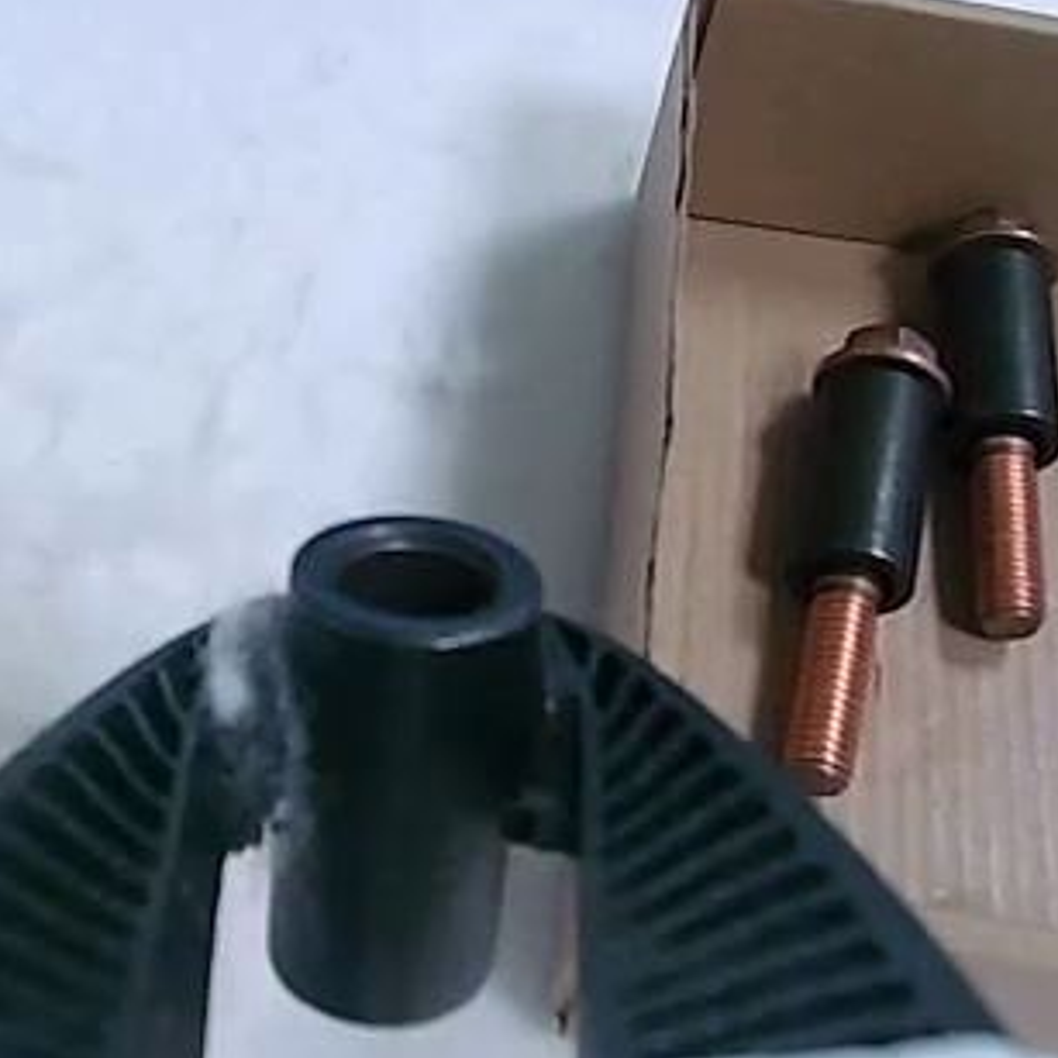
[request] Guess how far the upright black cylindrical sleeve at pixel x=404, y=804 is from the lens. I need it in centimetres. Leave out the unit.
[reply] 11.9
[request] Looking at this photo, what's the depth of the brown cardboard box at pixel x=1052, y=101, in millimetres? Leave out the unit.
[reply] 239
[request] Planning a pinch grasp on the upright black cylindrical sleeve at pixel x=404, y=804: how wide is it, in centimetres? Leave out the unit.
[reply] 2.0
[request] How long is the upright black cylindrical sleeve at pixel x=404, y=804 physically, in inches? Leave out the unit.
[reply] 1.6
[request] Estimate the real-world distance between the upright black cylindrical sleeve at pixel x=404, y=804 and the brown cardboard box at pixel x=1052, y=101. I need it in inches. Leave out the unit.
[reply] 6.8
